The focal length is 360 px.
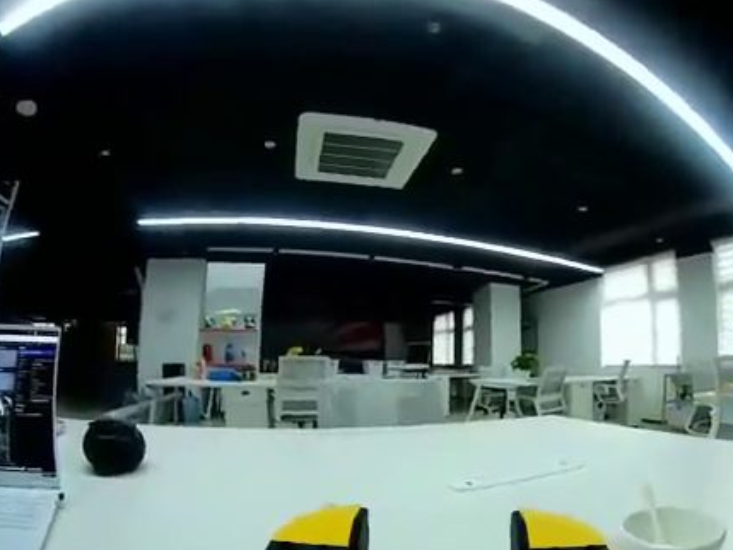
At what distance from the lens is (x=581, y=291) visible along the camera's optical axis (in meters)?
5.470

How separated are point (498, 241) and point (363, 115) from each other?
290.1 cm

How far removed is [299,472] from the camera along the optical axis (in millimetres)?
604

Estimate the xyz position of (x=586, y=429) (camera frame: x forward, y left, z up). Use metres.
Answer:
(0.868, -0.662, -0.451)

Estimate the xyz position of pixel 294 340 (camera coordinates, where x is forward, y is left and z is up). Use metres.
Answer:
(5.220, 1.074, -0.936)

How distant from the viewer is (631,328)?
4.403 m

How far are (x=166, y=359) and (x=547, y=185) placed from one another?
5406mm

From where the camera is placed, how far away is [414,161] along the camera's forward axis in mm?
2733

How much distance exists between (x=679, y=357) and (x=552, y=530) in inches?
215.65

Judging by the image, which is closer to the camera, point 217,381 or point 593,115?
point 593,115

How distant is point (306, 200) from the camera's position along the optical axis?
365.7 cm

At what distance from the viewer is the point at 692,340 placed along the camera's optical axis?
10.889 ft

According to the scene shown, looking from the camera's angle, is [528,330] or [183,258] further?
[528,330]

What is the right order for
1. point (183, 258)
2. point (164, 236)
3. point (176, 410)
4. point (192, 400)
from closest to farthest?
point (176, 410) → point (192, 400) → point (164, 236) → point (183, 258)

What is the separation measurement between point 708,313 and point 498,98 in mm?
4074

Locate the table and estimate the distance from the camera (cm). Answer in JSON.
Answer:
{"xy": [419, 508], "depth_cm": 43.1}

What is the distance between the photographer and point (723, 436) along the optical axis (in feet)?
3.423

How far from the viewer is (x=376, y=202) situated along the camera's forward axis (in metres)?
3.686
